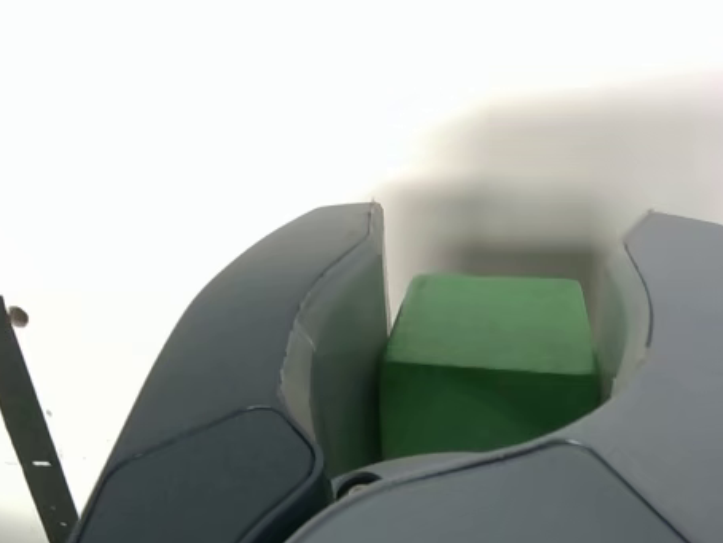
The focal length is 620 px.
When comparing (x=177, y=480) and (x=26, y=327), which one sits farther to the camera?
(x=26, y=327)

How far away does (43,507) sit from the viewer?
0.291 meters

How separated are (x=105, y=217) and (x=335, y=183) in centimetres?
8.8

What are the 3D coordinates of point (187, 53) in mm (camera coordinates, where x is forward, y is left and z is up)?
(208, 58, 73)

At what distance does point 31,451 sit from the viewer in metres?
0.280

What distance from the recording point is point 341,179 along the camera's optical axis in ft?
0.707

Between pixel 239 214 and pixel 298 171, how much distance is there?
0.028 metres

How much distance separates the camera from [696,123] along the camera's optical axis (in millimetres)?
193

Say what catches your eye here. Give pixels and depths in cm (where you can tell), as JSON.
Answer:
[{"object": "green cube", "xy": [488, 360]}, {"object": "strip", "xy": [18, 419], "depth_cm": 27.4}]

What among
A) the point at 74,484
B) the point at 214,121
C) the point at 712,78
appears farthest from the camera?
the point at 74,484

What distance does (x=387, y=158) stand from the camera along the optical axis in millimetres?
211

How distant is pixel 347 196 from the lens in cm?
21.8

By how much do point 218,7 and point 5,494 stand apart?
0.241 m

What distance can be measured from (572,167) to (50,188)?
0.615 ft

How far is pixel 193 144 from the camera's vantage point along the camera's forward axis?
0.717 ft

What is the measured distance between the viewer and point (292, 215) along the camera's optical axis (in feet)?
0.731

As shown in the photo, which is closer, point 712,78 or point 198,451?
point 198,451

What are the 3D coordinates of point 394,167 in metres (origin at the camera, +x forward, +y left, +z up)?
(0.211, -0.011, 0.035)
